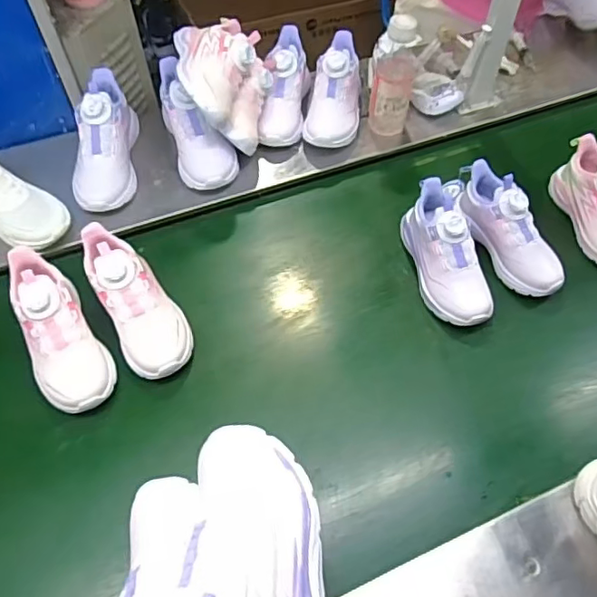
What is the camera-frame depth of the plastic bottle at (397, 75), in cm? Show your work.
Opposite edges: (399, 14), (386, 136)
Physical span across the view ~ 19.5 cm
Span in the image = sqrt((399 - 386)**2 + (136 - 14)**2) = 123 px
Focal length ~ 570 px
Depth = focal length * physical span / span in the image = 570 * 19.5 / 123 = 90.4 cm
